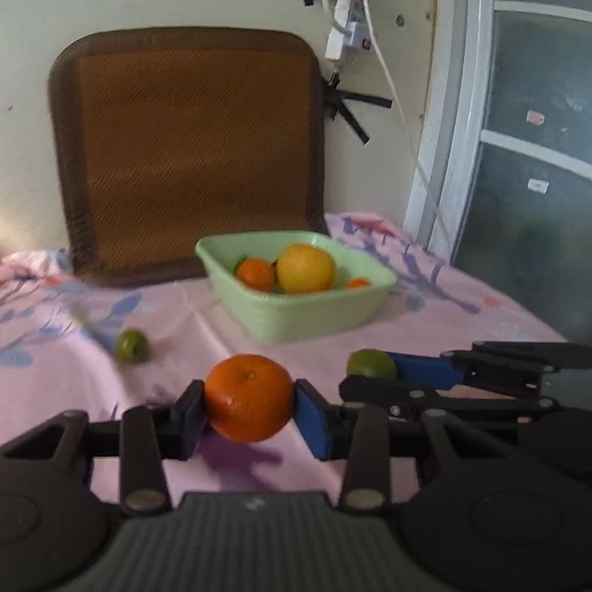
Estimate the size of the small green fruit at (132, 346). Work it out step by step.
True size: about 2.6 cm
Opposite edges: (132, 329), (132, 362)
Size in pixels = 362 - 329 = 33 px
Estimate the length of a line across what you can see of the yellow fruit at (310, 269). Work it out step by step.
True size: about 6.0 cm
Opposite edges: (276, 269), (335, 269)
Size in pixels = 335 - 276 = 59 px
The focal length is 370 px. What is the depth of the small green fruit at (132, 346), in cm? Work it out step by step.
Distance = focal length * true size / size in pixels = 370 * 2.6 / 33 = 29.2 cm
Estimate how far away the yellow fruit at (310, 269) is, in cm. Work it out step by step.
Distance = focal length * true size / size in pixels = 370 * 6.0 / 59 = 37.6 cm
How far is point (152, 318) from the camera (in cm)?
34.6
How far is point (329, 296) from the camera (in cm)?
30.5
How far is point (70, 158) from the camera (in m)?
0.395
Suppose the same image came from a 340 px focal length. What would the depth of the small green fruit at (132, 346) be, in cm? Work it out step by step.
Distance = focal length * true size / size in pixels = 340 * 2.6 / 33 = 26.8 cm
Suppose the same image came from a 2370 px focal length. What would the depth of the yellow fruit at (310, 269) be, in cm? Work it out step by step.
Distance = focal length * true size / size in pixels = 2370 * 6.0 / 59 = 241.0 cm
